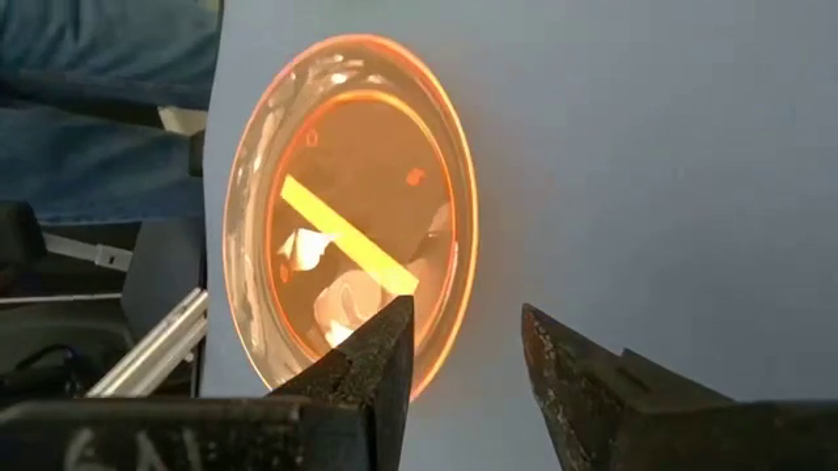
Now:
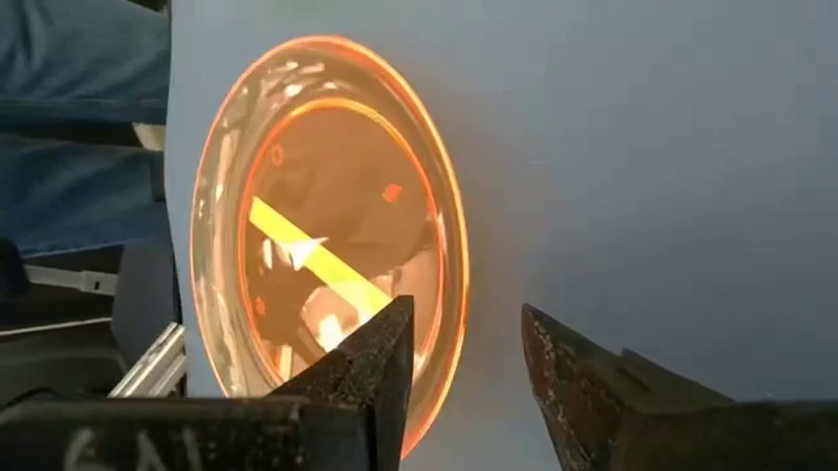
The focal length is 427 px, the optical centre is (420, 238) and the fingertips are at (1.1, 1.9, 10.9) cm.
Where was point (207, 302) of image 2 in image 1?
[235, 265]
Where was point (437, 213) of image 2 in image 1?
[454, 202]
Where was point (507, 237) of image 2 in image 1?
[514, 231]
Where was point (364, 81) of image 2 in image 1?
[401, 77]
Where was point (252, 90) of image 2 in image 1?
[299, 76]
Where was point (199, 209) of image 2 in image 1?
[237, 178]
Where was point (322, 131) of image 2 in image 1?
[358, 120]
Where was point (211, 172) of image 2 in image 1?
[252, 144]
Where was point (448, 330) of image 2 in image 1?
[450, 312]
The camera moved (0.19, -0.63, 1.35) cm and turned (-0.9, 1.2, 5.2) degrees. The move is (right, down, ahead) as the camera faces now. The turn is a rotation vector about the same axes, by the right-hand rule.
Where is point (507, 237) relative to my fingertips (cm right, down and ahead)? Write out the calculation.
Match in image 1: (514, 231)
Lens distortion: small
Corrected for the turn = (514, 231) rotated by (0.9, -1.2, -5.2) degrees = (503, 216)
Parallax in y = 216 - 237 = -21 px
Pixels from centre = 216 - 238 = -22 px
Depth = (focal length * move down - pixels from centre * move ahead) / parallax = (427 * (-0.63) - (-22) * 1.35) / (-21) = (-269.01 - (-29.7)) / (-21) = -239.31 / (-21) = 11.4 cm
Right of the camera = (x - centre x) * depth / focal length = (507 - 420) * 11.4 / 427 = 2.3 cm
Down from the camera = (y - centre y) * depth / focal length = (237 - 238) * 11.4 / 427 = 0.0 cm
From the fingertips = (right, down, depth) - fingertips = (2.3, 0.0, 11.4) - (1.1, 1.9, 10.9) = (1.2, -1.9, 0.5) cm
Between the fingers? maybe
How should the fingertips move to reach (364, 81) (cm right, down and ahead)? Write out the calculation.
Match in image 1: (401, 77)
Lens distortion: small, but there's too little parallax to triangulate reliably
Depth by eye: about 14.4 cm
Right of the camera = (x - centre x) * depth / focal length = (364 - 420) * 14.4 / 427 = -1.9 cm
Down from the camera = (y - centre y) * depth / focal length = (81 - 238) * 14.4 / 427 = -5.3 cm
From the fingertips = (right, down, depth) - fingertips = (-1.9, -5.3, 14.4) - (1.1, 1.9, 10.9) = (-3.0, -7.2, 3.5) cm
Between the fingers? no
